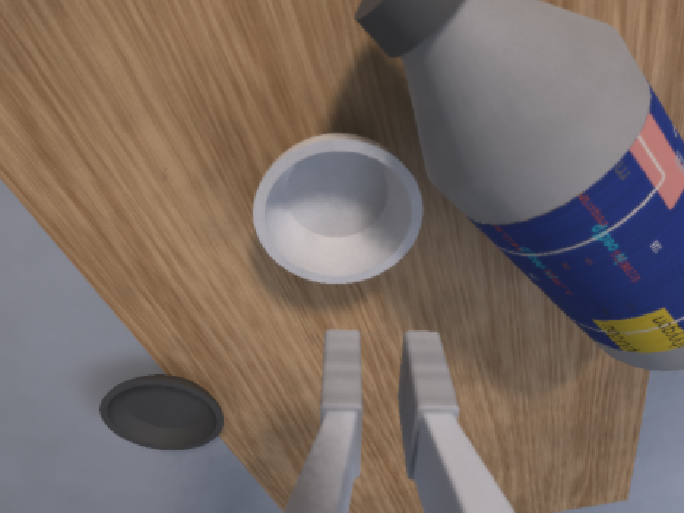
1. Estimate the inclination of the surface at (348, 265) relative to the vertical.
12°.
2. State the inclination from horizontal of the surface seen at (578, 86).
38°.
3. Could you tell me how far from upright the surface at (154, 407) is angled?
90°.
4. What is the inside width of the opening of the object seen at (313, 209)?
5.3cm.
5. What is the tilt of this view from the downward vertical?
37°.
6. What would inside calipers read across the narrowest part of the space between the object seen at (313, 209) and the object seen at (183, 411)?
10.2cm.
